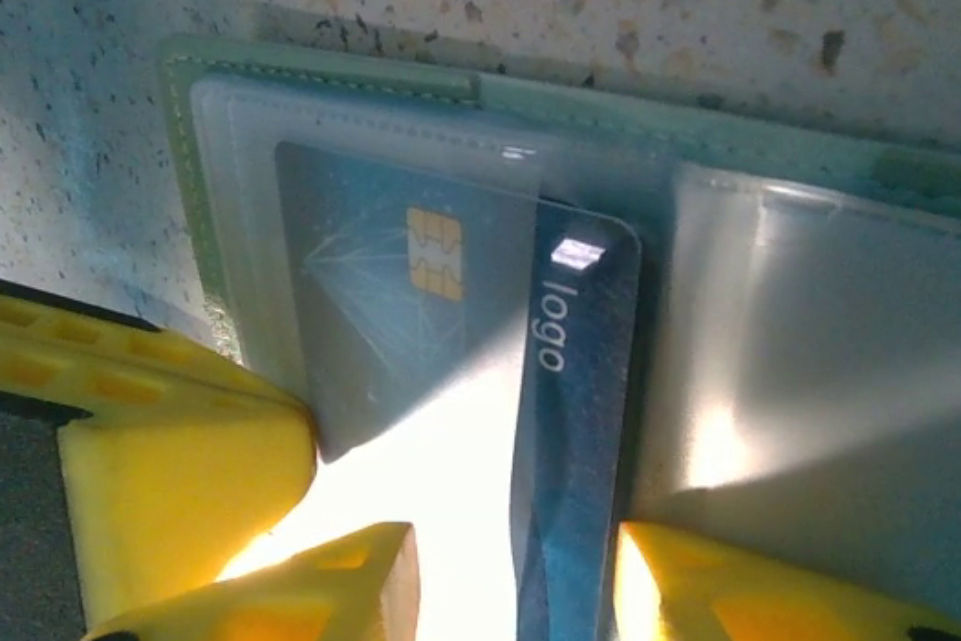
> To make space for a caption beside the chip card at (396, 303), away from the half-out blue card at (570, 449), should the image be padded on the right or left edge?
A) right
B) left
B
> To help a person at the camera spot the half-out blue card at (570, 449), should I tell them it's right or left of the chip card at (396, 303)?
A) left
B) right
B
